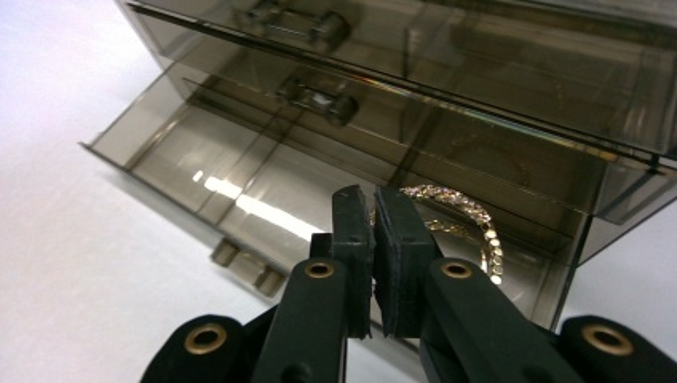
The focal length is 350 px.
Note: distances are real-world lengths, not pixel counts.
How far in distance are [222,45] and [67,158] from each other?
142mm

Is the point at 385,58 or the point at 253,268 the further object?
the point at 253,268

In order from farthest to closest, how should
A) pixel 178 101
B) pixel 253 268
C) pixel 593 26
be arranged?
1. pixel 178 101
2. pixel 253 268
3. pixel 593 26

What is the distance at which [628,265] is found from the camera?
141 millimetres

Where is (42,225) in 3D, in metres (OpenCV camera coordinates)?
(-0.165, 0.019, 0.193)

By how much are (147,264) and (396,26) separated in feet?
0.52

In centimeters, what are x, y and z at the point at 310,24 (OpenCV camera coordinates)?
(-0.9, -5.3, 11.0)

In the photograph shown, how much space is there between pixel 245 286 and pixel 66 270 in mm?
98

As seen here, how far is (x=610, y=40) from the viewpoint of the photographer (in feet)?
0.25

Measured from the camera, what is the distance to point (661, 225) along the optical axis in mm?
147

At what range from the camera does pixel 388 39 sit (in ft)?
0.34

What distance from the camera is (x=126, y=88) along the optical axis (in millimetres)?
244

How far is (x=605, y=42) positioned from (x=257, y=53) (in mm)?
116

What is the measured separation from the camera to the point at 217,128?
21.0 cm

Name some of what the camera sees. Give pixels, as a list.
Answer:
- gold bracelet (471, 213)

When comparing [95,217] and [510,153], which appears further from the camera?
[95,217]

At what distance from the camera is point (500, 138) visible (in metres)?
0.11

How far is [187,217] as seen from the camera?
0.597 feet
